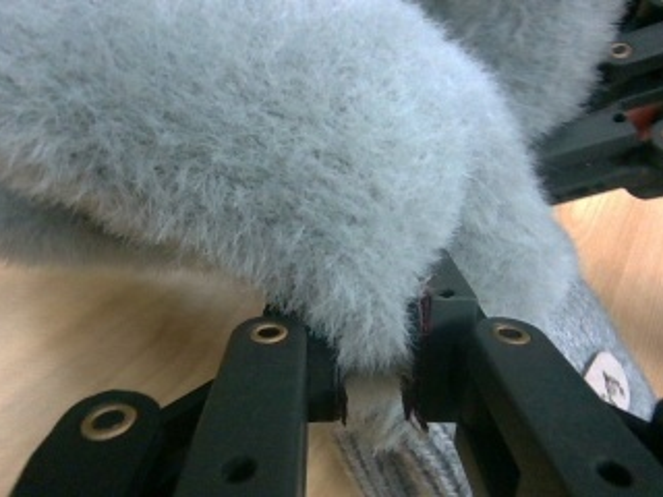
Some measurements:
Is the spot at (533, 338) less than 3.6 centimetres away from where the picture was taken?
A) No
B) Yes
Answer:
A
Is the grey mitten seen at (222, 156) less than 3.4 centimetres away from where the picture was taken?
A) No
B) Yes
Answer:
A
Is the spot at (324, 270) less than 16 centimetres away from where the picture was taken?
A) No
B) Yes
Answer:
B
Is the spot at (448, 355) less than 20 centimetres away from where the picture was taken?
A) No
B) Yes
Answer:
B
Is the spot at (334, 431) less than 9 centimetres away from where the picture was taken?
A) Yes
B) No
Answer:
B
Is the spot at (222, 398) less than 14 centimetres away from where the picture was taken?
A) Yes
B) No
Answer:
A
